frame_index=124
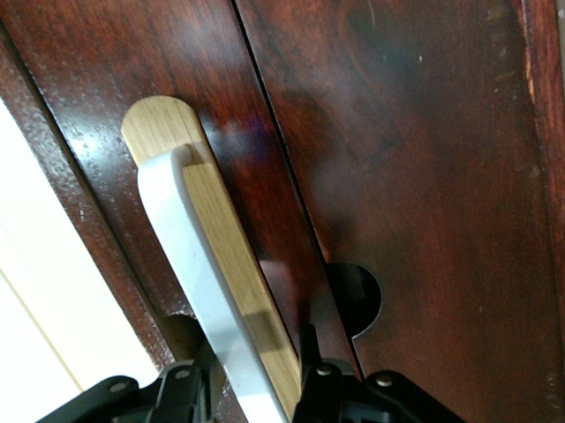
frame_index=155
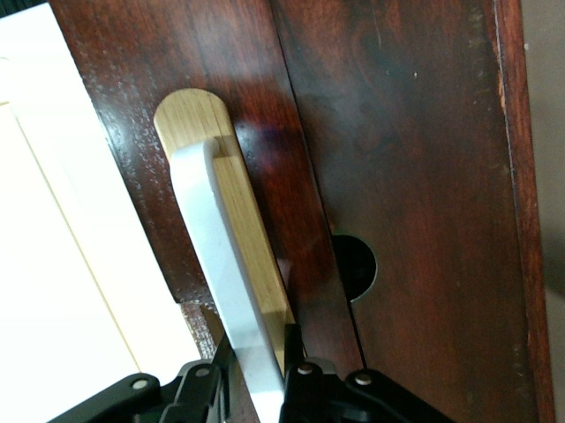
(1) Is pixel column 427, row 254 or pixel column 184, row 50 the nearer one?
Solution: pixel column 184, row 50
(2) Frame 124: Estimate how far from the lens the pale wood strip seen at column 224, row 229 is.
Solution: approximately 13.8cm
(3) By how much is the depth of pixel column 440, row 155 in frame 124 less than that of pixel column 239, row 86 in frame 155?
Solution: 2.6cm
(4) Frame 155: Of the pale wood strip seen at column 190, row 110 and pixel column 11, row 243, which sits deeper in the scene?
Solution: pixel column 11, row 243
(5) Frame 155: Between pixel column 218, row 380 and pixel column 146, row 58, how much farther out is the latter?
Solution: approximately 5.1cm
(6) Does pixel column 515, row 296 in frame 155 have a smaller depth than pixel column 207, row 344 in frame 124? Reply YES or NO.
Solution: NO
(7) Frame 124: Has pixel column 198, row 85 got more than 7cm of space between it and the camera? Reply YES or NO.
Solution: YES
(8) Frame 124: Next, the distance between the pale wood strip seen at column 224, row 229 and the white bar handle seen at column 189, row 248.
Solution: approximately 2.8cm
